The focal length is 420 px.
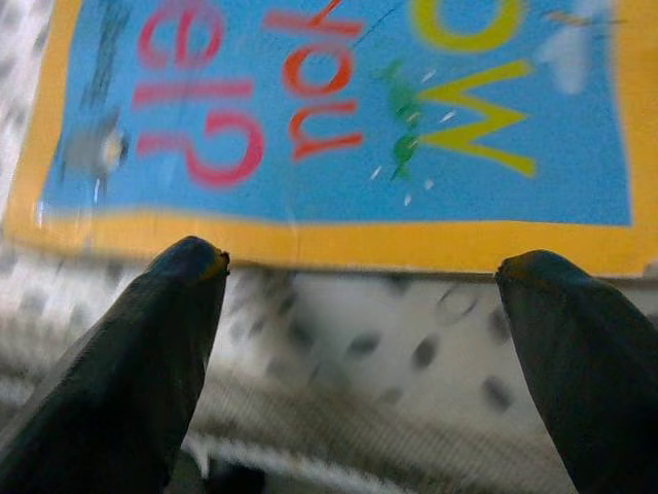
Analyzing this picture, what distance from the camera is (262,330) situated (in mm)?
112

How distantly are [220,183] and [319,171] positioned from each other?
1.09 inches

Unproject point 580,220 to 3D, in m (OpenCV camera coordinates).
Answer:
(0.061, -0.006, 0.101)

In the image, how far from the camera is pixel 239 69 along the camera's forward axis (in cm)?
12.2

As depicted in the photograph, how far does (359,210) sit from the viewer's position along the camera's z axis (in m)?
0.110

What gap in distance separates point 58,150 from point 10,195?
20mm

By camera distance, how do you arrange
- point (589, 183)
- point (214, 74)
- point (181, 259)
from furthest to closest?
point (214, 74), point (589, 183), point (181, 259)

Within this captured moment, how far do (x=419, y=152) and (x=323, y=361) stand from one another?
0.060m

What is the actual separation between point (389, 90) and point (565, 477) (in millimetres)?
103

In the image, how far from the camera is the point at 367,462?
104 mm

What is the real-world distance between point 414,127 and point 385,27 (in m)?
0.032

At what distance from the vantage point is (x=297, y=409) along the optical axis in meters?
0.107

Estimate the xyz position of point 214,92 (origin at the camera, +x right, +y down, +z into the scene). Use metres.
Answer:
(-0.034, -0.045, 0.122)

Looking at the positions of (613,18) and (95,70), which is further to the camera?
(95,70)

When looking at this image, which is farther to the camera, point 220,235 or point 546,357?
point 220,235

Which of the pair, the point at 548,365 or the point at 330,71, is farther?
the point at 330,71

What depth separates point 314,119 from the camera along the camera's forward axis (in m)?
0.116

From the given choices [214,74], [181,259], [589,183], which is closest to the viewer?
[181,259]

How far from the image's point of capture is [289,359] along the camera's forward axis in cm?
10.9

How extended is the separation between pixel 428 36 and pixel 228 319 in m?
0.096

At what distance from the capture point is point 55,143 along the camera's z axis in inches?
5.04

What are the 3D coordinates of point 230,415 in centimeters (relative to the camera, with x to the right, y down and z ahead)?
(-2.6, 4.4, 11.0)

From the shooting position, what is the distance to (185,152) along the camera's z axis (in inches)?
4.69
